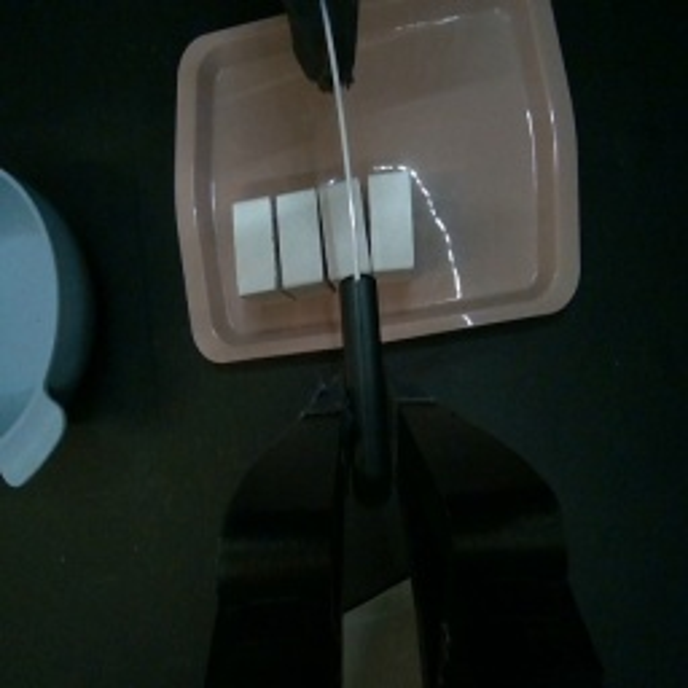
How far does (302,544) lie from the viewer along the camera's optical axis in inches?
2.78

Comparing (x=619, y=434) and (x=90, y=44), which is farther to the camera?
(x=90, y=44)

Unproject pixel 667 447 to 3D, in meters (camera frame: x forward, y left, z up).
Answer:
(0.235, -0.181, -0.045)

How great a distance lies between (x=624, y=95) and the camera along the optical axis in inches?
9.94

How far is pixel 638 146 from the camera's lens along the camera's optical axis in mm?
249

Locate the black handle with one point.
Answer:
(353, 323)

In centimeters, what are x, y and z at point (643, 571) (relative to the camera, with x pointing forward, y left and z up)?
(23.2, -16.5, -9.5)

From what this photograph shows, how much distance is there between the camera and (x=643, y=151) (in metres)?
0.249

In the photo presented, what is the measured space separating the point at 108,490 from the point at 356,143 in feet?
0.742

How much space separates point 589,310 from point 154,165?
0.924 ft

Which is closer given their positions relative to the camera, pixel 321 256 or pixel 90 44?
pixel 321 256

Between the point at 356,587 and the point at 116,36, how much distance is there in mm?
316

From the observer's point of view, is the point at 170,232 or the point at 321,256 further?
the point at 170,232

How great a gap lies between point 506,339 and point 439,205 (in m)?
0.072

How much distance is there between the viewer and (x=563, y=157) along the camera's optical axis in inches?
9.59

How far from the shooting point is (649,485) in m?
0.235

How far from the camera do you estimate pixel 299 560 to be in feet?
0.230

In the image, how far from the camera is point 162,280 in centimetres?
27.2
